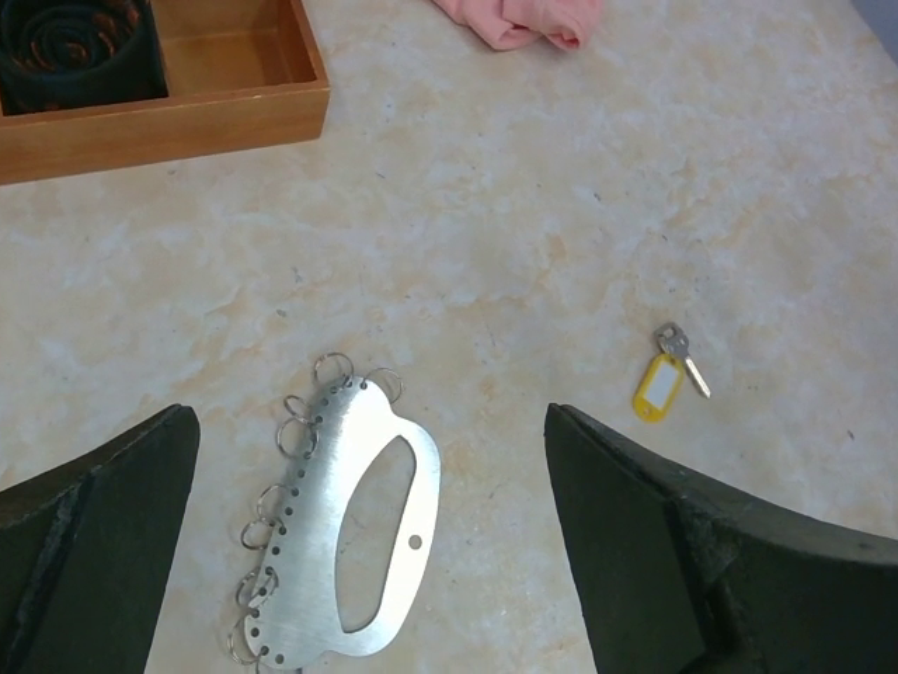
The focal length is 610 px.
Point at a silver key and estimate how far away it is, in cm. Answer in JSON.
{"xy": [672, 337], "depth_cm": 40.0}
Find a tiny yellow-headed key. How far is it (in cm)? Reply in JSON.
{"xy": [664, 375], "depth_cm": 38.8}
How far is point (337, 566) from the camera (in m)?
0.313
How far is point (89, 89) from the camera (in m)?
0.302
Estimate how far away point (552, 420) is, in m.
0.146
